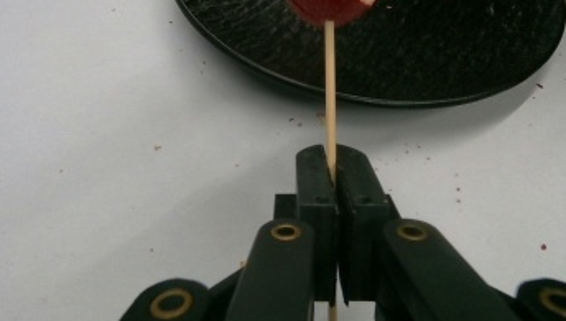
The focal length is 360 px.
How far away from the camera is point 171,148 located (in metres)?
0.149

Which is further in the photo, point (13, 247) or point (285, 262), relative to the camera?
point (13, 247)

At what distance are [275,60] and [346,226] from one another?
0.299 feet

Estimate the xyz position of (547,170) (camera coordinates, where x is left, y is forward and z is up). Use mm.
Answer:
(-115, 152, -4)

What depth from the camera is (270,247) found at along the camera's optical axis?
0.067m

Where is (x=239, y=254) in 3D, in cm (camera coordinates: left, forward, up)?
(1.5, 12.9, -3.4)

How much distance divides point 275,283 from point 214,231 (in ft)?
0.259

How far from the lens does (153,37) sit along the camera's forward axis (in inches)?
7.12

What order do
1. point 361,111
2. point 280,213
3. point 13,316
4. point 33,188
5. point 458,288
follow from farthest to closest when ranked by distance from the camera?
point 361,111 > point 33,188 > point 13,316 > point 280,213 > point 458,288

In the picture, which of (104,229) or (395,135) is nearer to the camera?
(104,229)

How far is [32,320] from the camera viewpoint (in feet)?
0.380

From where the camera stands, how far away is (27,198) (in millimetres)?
136

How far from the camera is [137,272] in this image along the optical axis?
4.89 inches

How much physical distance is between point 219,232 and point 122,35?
0.385 ft

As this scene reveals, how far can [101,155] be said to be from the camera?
146 mm

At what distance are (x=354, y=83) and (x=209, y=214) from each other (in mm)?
78

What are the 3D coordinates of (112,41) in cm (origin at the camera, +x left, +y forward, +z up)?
(8.5, 17.8, 5.9)

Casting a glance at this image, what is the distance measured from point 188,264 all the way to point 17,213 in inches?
2.64

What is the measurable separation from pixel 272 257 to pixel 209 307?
0.043 ft

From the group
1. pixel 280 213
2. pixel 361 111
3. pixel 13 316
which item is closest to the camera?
pixel 280 213

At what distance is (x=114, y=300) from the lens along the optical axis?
12.0 centimetres

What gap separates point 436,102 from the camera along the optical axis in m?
0.138
